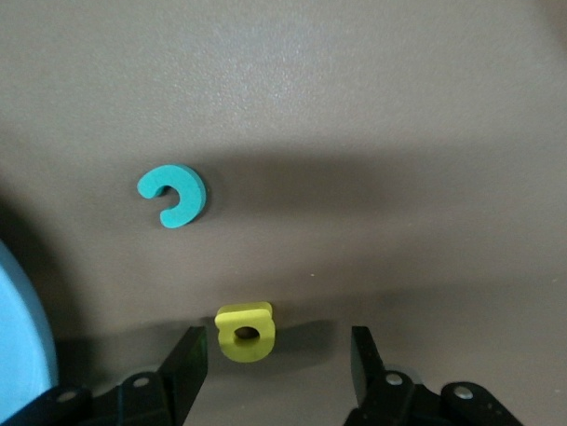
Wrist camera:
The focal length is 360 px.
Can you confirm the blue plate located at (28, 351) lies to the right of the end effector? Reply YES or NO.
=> NO
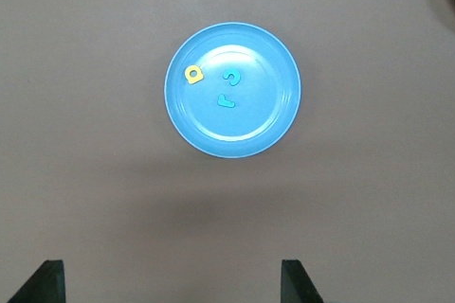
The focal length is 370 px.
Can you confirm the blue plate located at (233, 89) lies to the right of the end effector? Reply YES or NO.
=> YES
